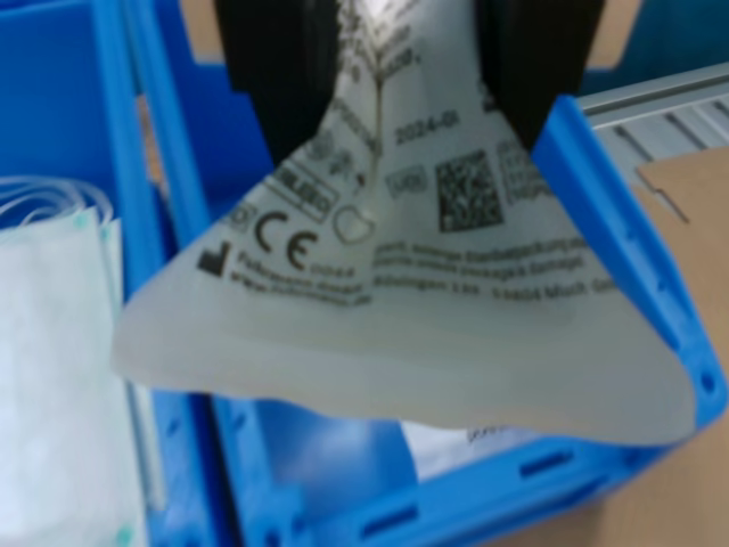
What's the as-the-crow-flies distance from pixel x=555, y=460 to pixel x=279, y=460 (cm)?
around 11.7 cm

I want the one farther from the camera, pixel x=63, y=414 or pixel x=698, y=296.
pixel x=698, y=296

What's the camera depth reading for pixel x=548, y=504 (cm)?
around 26.7 cm

How far is pixel x=643, y=71 from me, looking through this camera (cm)?
around 61.9 cm

Please tell me the depth of pixel x=346, y=449 as seen from the camera. Use cm.
around 30.7 cm

From this vantage point, how far off is pixel x=279, y=460 (cm)?
around 30.3 cm

Report the depth value at pixel x=555, y=460. Use cm.
around 25.4 cm

